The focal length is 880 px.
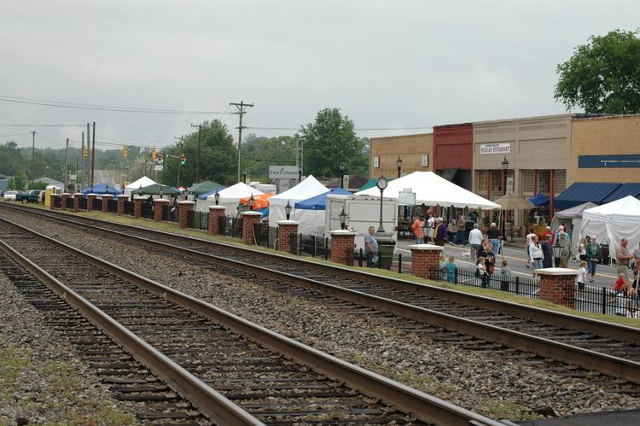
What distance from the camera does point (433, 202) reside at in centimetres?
3659

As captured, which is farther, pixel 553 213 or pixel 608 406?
pixel 553 213

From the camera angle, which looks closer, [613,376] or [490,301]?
[613,376]

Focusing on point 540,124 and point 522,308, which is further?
point 540,124

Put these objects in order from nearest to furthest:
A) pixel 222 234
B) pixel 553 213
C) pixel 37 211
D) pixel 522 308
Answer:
pixel 522 308
pixel 222 234
pixel 553 213
pixel 37 211

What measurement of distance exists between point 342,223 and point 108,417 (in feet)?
75.8

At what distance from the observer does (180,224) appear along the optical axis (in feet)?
157

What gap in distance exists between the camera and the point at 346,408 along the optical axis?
27.7 feet

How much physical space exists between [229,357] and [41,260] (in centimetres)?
1596

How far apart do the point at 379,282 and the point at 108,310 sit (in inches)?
279

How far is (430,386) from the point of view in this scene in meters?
9.77

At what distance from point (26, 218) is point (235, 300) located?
134 feet

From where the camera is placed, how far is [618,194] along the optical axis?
44406mm

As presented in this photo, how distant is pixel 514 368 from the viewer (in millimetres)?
10859

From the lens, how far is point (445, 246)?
1599 inches

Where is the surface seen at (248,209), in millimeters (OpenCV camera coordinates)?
(-3538, -169, 43781)

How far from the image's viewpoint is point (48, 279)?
1959 centimetres

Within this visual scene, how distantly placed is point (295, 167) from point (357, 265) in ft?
142

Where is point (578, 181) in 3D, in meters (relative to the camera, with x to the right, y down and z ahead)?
(14.33, -1.75, 48.94)

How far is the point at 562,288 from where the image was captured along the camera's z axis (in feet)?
60.6

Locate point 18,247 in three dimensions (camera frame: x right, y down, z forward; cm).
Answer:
(-1054, 119, 3081)

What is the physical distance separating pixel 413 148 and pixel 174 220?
2210 cm

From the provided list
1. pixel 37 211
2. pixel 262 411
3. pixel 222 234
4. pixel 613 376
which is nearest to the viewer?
pixel 262 411
